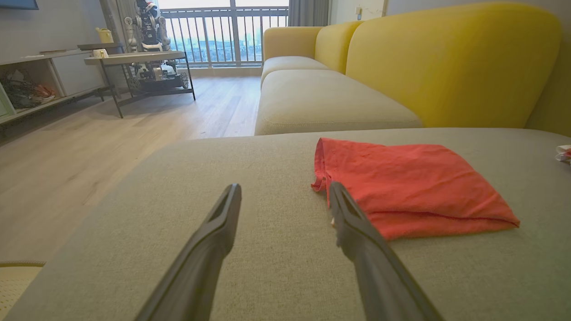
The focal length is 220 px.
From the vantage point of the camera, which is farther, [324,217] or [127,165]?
[127,165]

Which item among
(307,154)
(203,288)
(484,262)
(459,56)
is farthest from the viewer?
(459,56)

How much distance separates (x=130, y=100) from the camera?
1938 mm

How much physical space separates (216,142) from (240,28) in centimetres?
382.2

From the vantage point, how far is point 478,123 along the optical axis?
0.704 m

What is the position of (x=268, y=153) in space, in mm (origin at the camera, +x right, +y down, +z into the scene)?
(-32, -12, 416)

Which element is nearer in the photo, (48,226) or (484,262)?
(484,262)

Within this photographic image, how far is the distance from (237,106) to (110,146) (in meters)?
1.074

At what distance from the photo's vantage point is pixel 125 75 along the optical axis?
2.502 meters

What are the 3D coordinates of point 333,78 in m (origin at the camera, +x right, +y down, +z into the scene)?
(0.276, -0.473, 1.302)

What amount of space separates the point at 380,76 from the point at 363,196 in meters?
1.050

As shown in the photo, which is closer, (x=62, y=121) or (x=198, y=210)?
(x=198, y=210)

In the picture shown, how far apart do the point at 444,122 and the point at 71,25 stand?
11.336 ft

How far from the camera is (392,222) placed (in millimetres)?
244

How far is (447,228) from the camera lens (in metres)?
0.242

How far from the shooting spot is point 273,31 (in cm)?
273.8

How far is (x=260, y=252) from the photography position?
231 millimetres

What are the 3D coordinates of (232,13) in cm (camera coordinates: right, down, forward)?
(-82.9, -230.5, 353.9)

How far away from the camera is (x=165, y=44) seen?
2.590m

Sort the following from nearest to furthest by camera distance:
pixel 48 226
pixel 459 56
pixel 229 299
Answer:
pixel 229 299
pixel 459 56
pixel 48 226

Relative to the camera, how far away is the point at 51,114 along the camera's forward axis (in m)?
2.011

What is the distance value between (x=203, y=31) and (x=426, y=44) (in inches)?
147.51

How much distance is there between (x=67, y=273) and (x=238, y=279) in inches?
7.32
